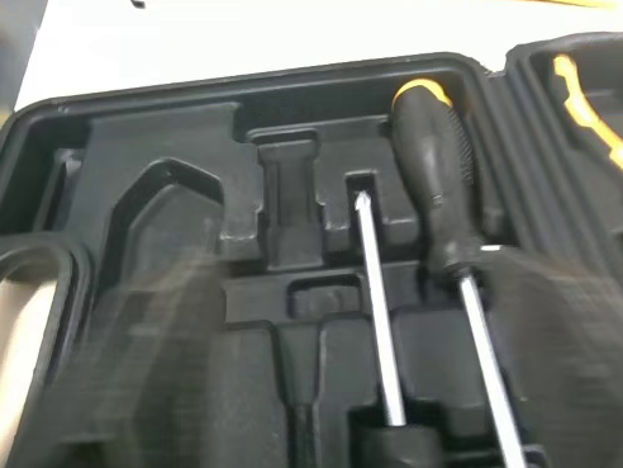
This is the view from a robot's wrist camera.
Operator: What depth would a depth sensor at the camera report for the surface at (x=405, y=431) (cm)? No need to be exact. Answer in JSON.
Robot: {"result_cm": 13}
Operator: How far does the camera sit from the surface at (x=255, y=81) (cm)? No need to be exact. Answer in JSON.
Robot: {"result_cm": 20}
Operator: Give me the depth of the surface at (x=484, y=412). Use cm. No need to be exact. Answer in JSON.
Robot: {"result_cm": 13}
Operator: Which is closer: the surface at (x=247, y=171), the surface at (x=361, y=429)? Answer in JSON.
Robot: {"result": "surface at (x=361, y=429)"}
